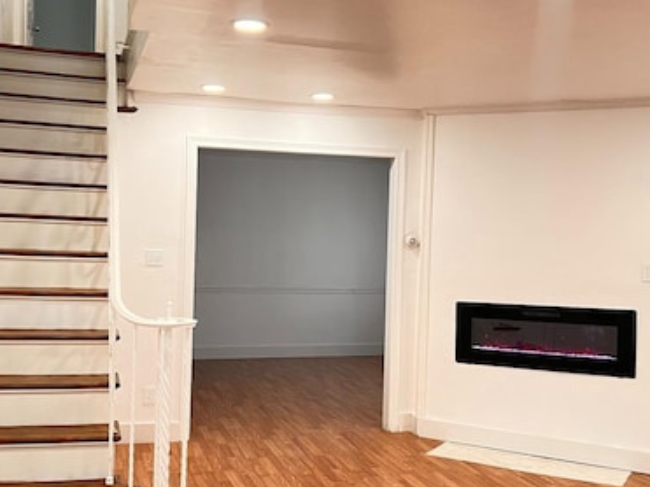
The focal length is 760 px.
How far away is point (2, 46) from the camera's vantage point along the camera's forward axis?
488 cm

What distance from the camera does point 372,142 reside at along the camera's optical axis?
5344 millimetres

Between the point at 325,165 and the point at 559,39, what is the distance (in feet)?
17.8

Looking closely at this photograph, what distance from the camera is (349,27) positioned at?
10.7 feet

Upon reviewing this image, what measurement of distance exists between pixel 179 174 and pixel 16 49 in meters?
1.31

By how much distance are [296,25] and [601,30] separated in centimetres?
127

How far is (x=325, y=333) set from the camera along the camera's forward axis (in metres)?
8.79

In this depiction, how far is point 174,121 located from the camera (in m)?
5.01

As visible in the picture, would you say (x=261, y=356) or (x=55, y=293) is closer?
(x=55, y=293)

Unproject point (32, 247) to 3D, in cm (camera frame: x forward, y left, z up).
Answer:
(396, 152, -2)

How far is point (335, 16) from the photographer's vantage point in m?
3.11

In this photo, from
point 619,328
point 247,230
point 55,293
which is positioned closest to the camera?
point 55,293

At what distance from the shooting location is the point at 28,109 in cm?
468

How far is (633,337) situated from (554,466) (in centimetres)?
93

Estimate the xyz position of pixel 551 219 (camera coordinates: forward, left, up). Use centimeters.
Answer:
(492, -145, 15)

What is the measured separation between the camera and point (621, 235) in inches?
187

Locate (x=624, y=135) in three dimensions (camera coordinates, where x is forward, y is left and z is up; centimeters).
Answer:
(475, -185, 67)

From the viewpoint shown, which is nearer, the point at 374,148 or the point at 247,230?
the point at 374,148

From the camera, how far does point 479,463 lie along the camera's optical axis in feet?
15.5

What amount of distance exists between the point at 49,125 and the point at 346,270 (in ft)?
15.9

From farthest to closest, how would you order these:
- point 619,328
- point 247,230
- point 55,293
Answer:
point 247,230 > point 619,328 > point 55,293

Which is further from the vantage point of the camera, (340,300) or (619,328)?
(340,300)

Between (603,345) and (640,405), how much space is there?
1.35ft
